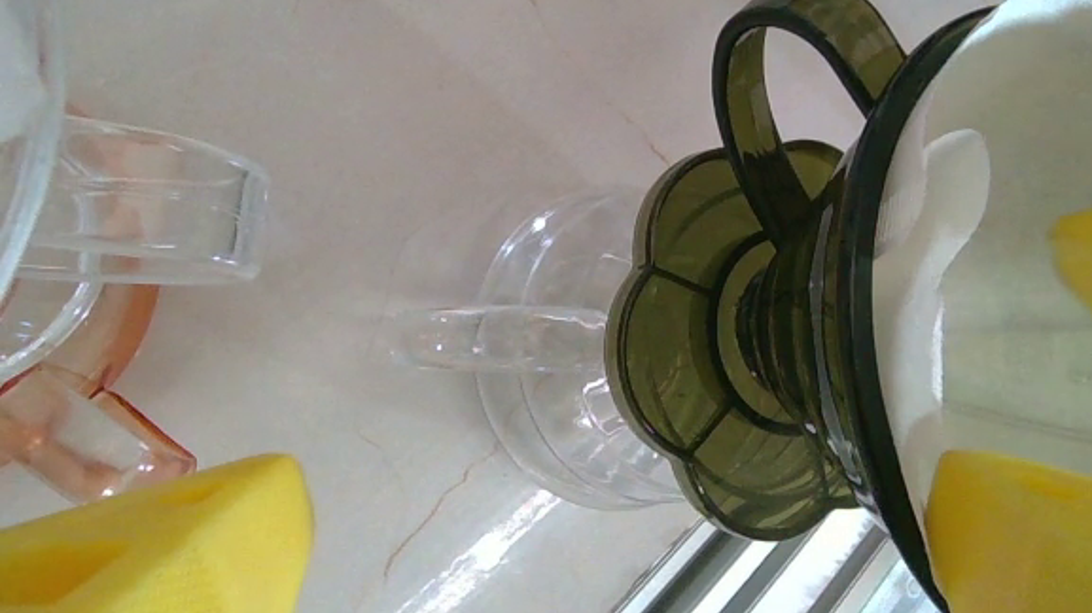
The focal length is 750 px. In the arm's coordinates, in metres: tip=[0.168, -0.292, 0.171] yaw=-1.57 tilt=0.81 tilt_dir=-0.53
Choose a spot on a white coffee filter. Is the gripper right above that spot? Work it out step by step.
White coffee filter: pixel (1060, 139)
Spot straight below the gripper: (381, 431)
Gap right in the picture ≈ 0.075 m
Gap up in the picture ≈ 0.052 m
Picture right, in the arm's axes = (cos(yaw), sin(yaw)) = (cos(-1.57), sin(-1.57)) = (0.001, -1.000)
Picture up, in the arm's axes = (-sin(yaw), cos(yaw)) = (1.000, 0.001)
Move = gap right × picture right + gap up × picture up = 0.075 × (0.001, -1.000) + 0.052 × (1.000, 0.001) = (0.052, -0.075) m
Goal = tip + move = (0.168, -0.292) + (0.052, -0.075) = (0.220, -0.367) m
Distance to move = √(0.052² + (-0.075)²) = 0.091 m
Lined up (within 0.02 m)? 0.091 ≥ 0.02, so no
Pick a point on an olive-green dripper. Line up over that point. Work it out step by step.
Olive-green dripper: pixel (757, 367)
Spot straight below the gripper: (381, 431)
Gap right in the picture ≈ 0.063 m
Gap up in the picture ≈ 0.017 m
Picture right, in the arm's axes = (cos(yaw), sin(yaw)) = (cos(-1.57), sin(-1.57)) = (0.001, -1.000)
Picture up, in the arm's axes = (-sin(yaw), cos(yaw)) = (1.000, 0.001)
Move = gap right × picture right + gap up × picture up = 0.063 × (0.001, -1.000) + 0.017 × (1.000, 0.001) = (0.017, -0.063) m
Goal = tip + move = (0.168, -0.292) + (0.017, -0.063) = (0.185, -0.355) m
Distance to move = √(0.017² + (-0.063)²) = 0.065 m
Lined up before the move (within 0.02 m)? 0.065 ≥ 0.02, so no
